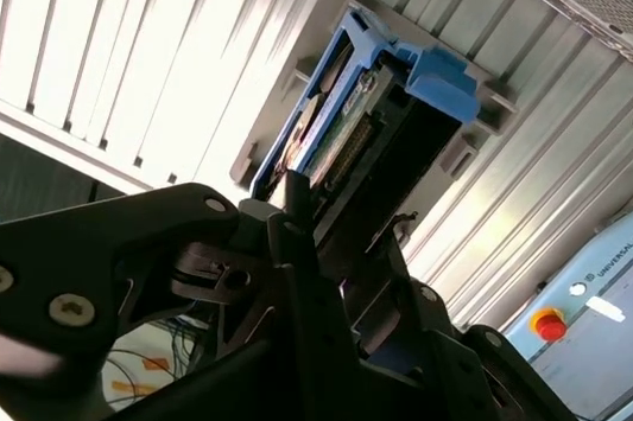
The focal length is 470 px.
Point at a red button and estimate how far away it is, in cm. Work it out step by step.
Pixel: (550, 326)
Opposite edges: (536, 327), (565, 327)
Span in pixels = 565 − 536 = 29 px
Physical span ≈ 3.1 cm
Depth = focal length × physical span / span in pixels = 470 × 3.1 / 29 = 50.2 cm
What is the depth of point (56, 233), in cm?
8.2
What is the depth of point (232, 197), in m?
0.519
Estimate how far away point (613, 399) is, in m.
0.607
